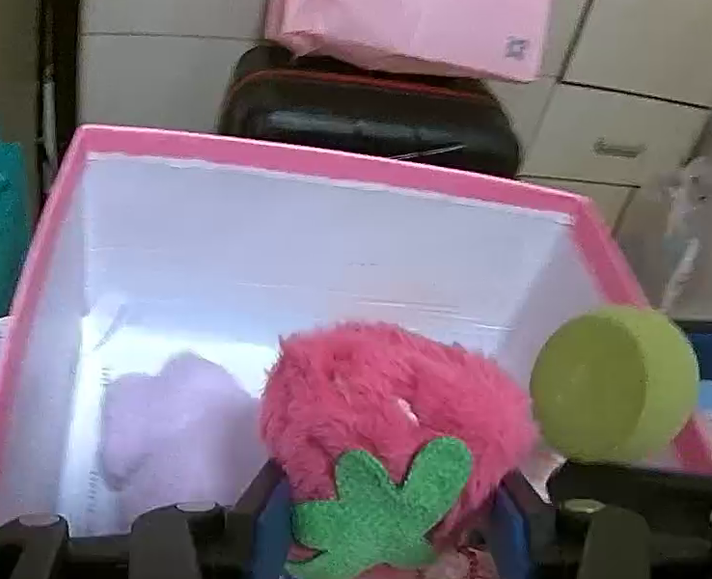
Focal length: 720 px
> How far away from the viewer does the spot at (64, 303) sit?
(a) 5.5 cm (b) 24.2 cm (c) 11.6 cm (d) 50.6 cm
(b) 24.2 cm
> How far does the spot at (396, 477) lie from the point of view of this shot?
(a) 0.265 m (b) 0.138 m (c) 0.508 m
(b) 0.138 m
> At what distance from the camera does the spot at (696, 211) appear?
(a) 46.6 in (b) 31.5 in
(a) 46.6 in
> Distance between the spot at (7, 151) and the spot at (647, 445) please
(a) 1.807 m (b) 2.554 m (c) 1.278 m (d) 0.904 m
(d) 0.904 m
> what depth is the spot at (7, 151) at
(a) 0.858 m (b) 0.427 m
(a) 0.858 m
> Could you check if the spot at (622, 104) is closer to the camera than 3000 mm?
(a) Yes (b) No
(a) Yes
